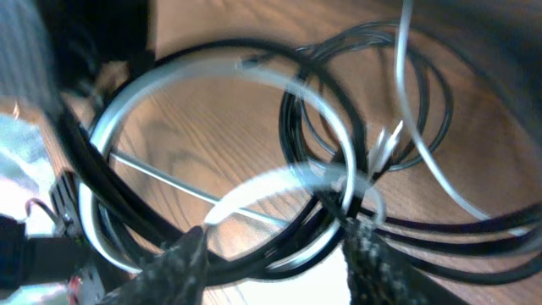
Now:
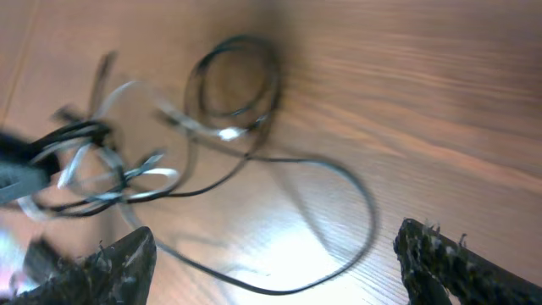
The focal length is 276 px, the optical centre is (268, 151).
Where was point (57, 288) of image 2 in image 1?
on the gripper
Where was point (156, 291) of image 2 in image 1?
hidden
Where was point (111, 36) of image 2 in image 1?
out of view
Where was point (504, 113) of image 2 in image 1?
out of view
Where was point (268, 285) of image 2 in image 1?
out of view
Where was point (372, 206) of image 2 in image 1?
out of view
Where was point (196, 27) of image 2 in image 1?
out of view
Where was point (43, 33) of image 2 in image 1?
out of view
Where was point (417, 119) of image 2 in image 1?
out of view
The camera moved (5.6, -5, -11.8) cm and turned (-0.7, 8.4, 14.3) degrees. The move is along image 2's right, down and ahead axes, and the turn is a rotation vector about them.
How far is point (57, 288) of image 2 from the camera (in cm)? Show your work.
Match in image 1: it moves with the camera, so can't triangulate
Estimated depth: about 5.6 cm
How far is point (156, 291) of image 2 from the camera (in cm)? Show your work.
Match in image 1: hidden, so can't triangulate
Estimated depth: about 41.5 cm
